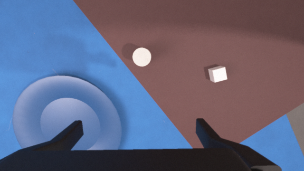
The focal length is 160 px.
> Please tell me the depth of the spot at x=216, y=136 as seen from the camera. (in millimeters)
Roughly 88 millimeters
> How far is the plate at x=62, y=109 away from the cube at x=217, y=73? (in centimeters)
Roughly 30.3 centimeters
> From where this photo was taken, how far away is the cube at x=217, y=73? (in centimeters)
Roughly 27.1 centimeters
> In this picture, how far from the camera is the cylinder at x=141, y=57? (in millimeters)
Roughly 240 millimeters
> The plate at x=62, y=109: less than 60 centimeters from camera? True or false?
True
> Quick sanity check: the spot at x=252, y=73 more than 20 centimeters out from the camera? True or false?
True
